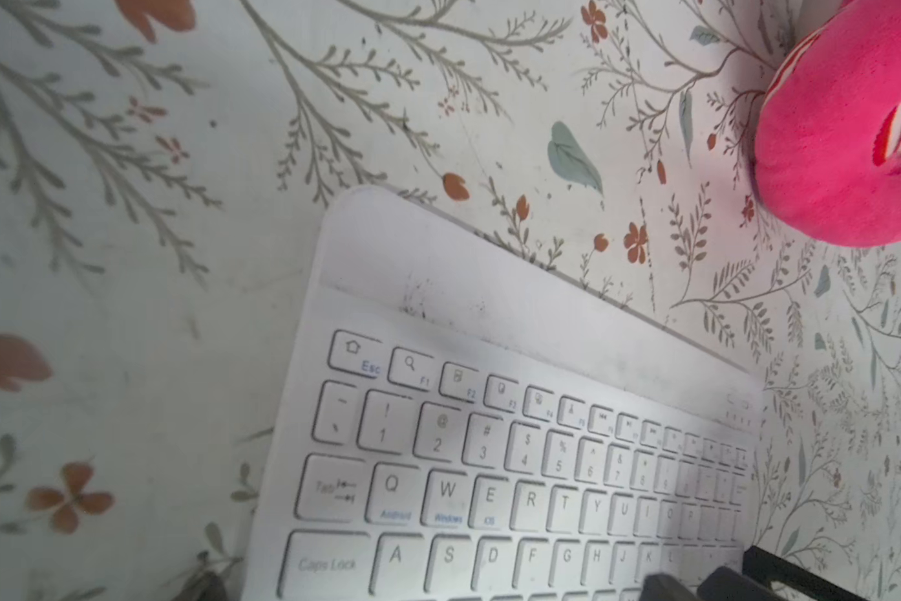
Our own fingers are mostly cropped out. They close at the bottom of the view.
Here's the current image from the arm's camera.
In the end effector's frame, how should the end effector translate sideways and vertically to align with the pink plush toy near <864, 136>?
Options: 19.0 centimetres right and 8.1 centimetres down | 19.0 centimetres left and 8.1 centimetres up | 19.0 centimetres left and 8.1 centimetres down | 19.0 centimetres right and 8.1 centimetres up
19.0 centimetres right and 8.1 centimetres up
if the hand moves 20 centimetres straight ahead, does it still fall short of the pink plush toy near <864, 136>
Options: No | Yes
No
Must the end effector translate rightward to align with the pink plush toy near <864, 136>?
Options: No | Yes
Yes
